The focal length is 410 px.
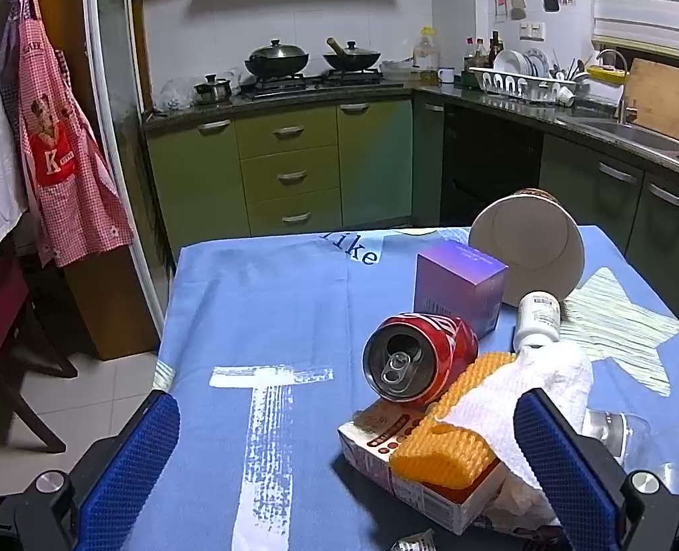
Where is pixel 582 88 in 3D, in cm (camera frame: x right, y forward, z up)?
(109.4, 147.9, 85.0)

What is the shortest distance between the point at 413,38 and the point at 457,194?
1.268 m

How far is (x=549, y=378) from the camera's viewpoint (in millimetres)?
273

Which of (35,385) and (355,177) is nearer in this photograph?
(35,385)

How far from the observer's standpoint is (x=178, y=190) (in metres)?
1.780

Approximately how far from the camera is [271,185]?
6.291ft

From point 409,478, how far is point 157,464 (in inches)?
7.47

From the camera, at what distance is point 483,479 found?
22.0 centimetres

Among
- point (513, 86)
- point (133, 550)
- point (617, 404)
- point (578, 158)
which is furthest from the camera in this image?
point (513, 86)

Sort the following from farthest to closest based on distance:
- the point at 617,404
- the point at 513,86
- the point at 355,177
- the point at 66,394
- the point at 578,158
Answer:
the point at 355,177 > the point at 513,86 > the point at 66,394 > the point at 578,158 > the point at 617,404

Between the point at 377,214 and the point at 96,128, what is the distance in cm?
149.2

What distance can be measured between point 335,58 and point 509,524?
2186mm

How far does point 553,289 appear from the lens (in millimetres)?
446

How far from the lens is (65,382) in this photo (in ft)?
4.501

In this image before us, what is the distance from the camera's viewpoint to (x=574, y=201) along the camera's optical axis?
3.665 ft

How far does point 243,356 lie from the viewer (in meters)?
0.413

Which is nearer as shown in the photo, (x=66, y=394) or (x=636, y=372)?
(x=636, y=372)

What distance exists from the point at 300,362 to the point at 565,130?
1.133 metres

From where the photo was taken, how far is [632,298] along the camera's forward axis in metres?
0.444

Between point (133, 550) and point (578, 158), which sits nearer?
point (133, 550)

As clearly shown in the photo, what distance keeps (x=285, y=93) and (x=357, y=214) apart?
0.732 metres

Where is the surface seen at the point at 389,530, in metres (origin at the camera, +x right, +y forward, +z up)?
(0.036, 0.255, -0.185)

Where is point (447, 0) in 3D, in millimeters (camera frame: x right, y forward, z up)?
(658, 2053, 1699)
